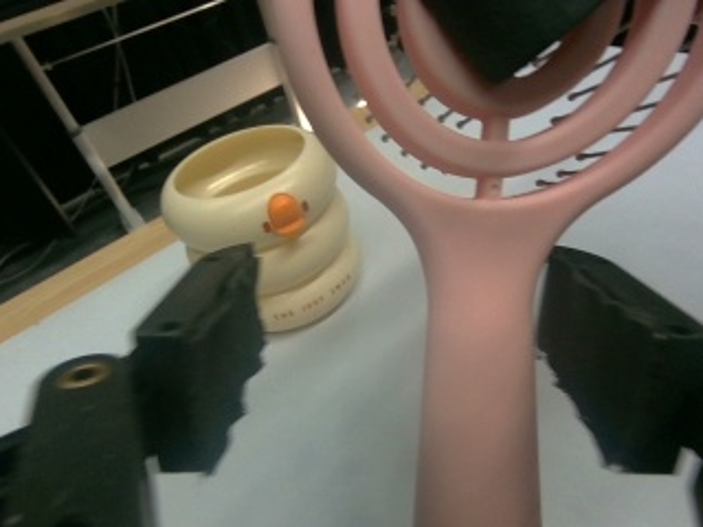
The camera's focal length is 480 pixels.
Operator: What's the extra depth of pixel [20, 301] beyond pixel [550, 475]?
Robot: Roughly 9.1 inches farther from the camera.
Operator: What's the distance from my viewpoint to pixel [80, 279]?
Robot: That's 17.2 inches.
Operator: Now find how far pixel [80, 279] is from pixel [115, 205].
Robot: The distance is about 51.8 inches.
